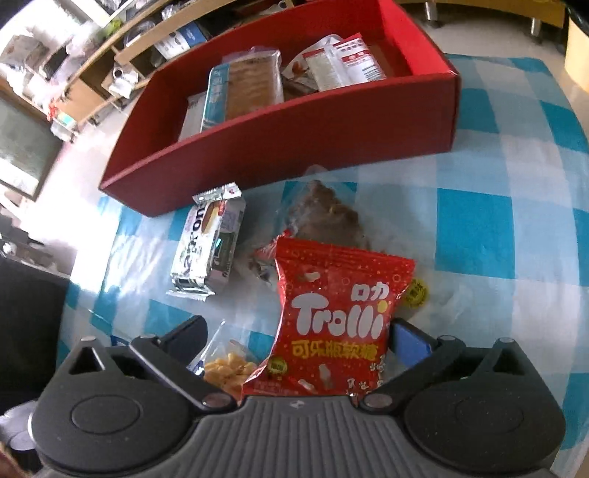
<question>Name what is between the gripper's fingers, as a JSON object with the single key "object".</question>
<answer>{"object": "red Trolli bag"}</answer>
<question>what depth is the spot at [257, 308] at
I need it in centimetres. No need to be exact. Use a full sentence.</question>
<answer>From the viewpoint of this photo, the spot at [257, 308] is 18 cm away.</answer>
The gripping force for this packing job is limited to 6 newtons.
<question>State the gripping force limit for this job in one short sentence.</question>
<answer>The gripping force limit is 6 newtons.</answer>
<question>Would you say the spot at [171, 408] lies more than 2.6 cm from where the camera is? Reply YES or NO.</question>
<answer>YES</answer>
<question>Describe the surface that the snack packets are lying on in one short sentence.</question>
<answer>They are on a table covered with a blue and white checked cloth.</answer>
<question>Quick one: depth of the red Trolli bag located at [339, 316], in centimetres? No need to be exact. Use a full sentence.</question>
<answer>Looking through the camera, the red Trolli bag located at [339, 316] is about 12 cm away.</answer>
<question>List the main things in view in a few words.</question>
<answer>Red box, Trolli bag, small snack packets, checked tablecloth, black gripper</answer>
